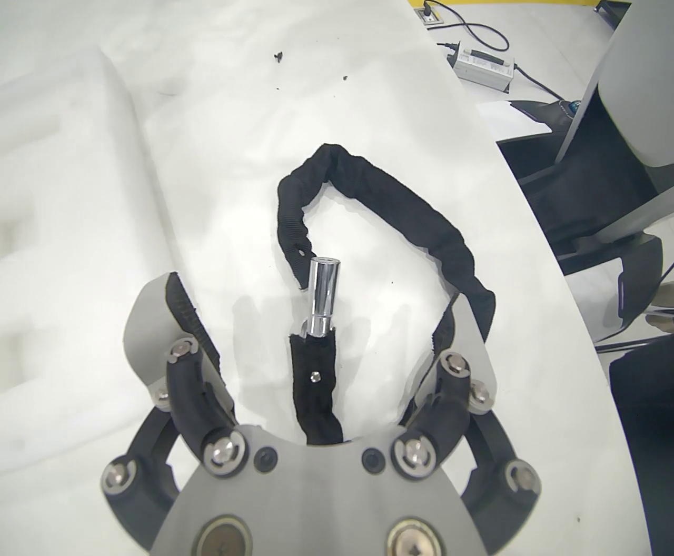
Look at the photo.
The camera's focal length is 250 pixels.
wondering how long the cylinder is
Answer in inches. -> 1.9 in
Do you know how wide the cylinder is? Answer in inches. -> 0.6 in
